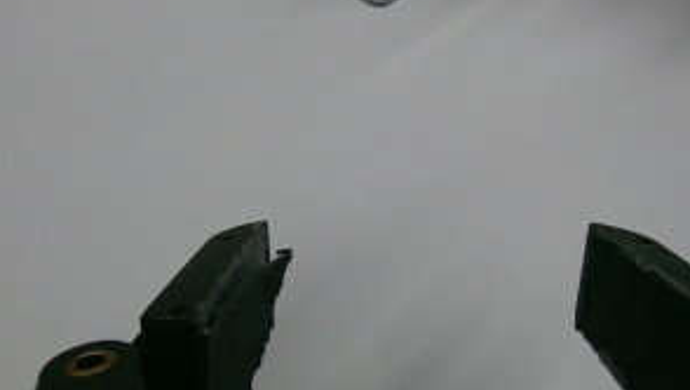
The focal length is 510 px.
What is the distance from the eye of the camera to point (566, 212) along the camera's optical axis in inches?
8.79

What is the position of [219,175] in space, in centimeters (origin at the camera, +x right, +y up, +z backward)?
(-5.6, 0.9, -23.5)

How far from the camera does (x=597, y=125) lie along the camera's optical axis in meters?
0.26

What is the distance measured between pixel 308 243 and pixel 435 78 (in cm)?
12.5

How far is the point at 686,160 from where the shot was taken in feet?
0.80

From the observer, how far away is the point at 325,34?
0.30 m

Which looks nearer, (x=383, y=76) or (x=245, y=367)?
(x=245, y=367)

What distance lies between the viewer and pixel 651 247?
0.08 metres

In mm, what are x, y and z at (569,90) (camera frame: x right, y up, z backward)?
(124, 58, -276)

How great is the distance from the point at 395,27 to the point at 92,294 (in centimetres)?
21.8

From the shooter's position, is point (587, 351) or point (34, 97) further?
point (34, 97)

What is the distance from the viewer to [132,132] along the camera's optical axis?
0.824ft

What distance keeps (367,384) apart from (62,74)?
224mm

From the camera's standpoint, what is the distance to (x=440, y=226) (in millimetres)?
218

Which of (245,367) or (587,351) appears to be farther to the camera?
(587,351)

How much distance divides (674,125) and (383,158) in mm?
159

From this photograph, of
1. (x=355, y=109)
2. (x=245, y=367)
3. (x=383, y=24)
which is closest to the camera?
(x=245, y=367)

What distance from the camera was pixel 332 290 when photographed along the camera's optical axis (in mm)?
199

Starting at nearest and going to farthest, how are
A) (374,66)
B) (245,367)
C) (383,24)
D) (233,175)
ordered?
(245,367), (233,175), (374,66), (383,24)

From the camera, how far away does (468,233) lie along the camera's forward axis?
0.22 meters

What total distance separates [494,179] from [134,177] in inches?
6.39

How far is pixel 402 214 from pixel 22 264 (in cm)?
15.2

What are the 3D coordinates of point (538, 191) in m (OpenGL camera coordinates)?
(0.090, 0.002, -0.231)
